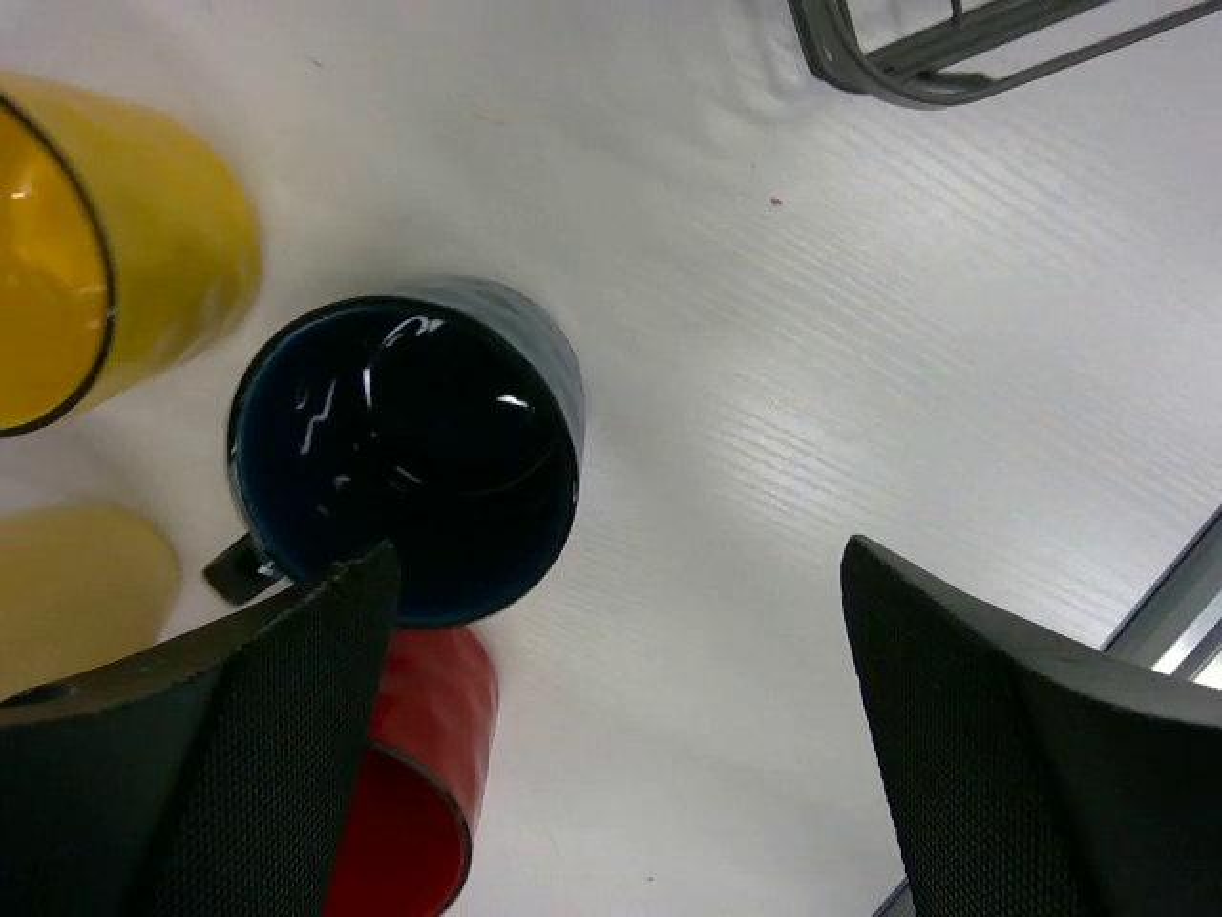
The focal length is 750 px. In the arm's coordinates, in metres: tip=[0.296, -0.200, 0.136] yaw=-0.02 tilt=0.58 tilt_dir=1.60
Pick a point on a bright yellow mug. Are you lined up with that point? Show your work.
Bright yellow mug: pixel (128, 237)
Going straight down, the gripper lands at: (628, 409)
Offset right in the picture ≈ -0.117 m
Offset up in the picture ≈ 0.061 m
Picture right, in the arm's axes = (cos(yaw), sin(yaw)) = (cos(-0.02), sin(-0.02)) = (1.000, -0.020)
Picture up, in the arm's axes = (-sin(yaw), cos(yaw)) = (0.020, 1.000)
Move = offset right × picture right + offset up × picture up = -0.117 × (1.000, -0.020) + 0.061 × (0.020, 1.000) = (-0.116, 0.063) m
Target = tip + move = (0.296, -0.200) + (-0.116, 0.063) = (0.180, -0.137) m
Length of the move = √((-0.116)² + 0.063²) = 0.132 m
Lined up (within 0.02 m)? 0.132 ≥ 0.02, so no
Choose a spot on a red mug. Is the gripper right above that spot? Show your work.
Red mug: pixel (413, 812)
Going straight down, the gripper lands at: (628, 409)
Offset right in the picture ≈ -0.082 m
Offset up in the picture ≈ -0.152 m
Picture right, in the arm's axes = (cos(yaw), sin(yaw)) = (cos(-0.02), sin(-0.02)) = (1.000, -0.020)
Picture up, in the arm's axes = (-sin(yaw), cos(yaw)) = (0.020, 1.000)
Move = offset right × picture right + offset up × picture up = -0.082 × (1.000, -0.020) + (-0.152) × (0.020, 1.000) = (-0.085, -0.150) m
Target = tip + move = (0.296, -0.200) + (-0.085, -0.150) = (0.211, -0.350) m
Length of the move = √((-0.085)² + (-0.150)²) = 0.172 m
Lined up (within 0.02 m)? 0.172 ≥ 0.02, so no
